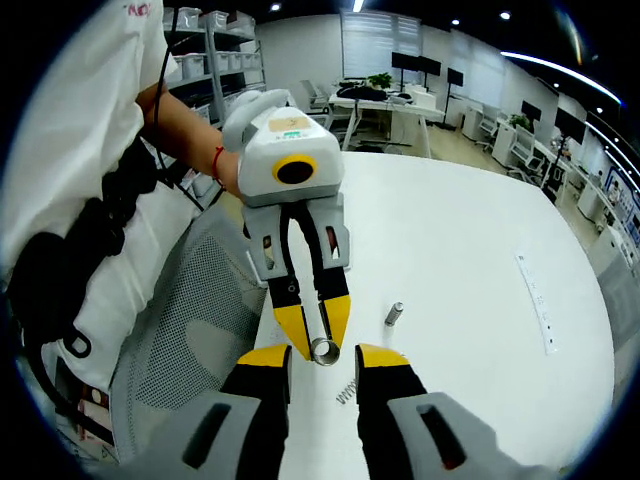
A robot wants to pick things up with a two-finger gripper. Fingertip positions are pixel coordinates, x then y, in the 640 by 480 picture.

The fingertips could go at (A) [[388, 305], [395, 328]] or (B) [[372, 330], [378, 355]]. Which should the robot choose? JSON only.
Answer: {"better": "A", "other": "misses"}

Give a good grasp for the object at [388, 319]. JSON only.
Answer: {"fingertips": [[383, 310], [404, 322]]}

